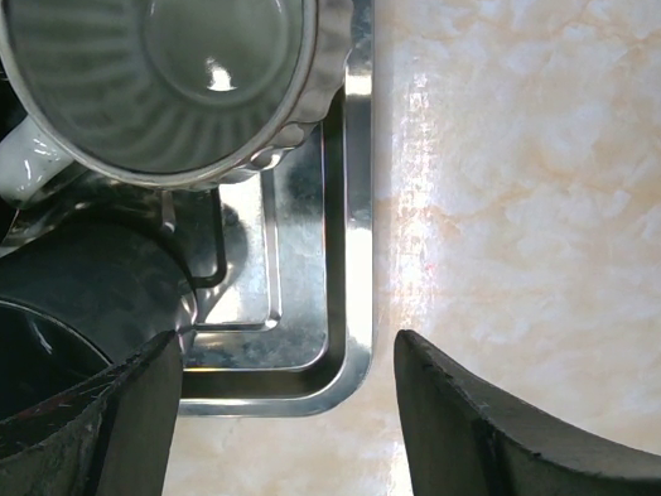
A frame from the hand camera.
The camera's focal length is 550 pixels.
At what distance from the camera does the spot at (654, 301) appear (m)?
around 0.249 metres

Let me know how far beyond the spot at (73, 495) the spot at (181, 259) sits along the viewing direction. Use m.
around 0.173 metres

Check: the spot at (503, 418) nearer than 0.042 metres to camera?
no

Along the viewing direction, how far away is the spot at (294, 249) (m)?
around 0.242 metres

